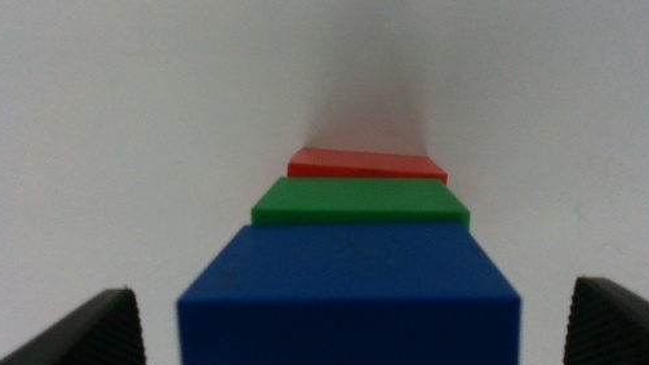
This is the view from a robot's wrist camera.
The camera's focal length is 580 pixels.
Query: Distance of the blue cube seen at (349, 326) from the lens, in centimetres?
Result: It's 10.0 cm away.
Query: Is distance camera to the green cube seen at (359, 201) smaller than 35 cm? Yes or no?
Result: Yes
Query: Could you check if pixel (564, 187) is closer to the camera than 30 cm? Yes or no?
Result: Yes
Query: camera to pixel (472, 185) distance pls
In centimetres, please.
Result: Roughly 22.8 cm from the viewpoint.
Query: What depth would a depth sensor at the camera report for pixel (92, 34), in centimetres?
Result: Estimated at 22.6 cm.
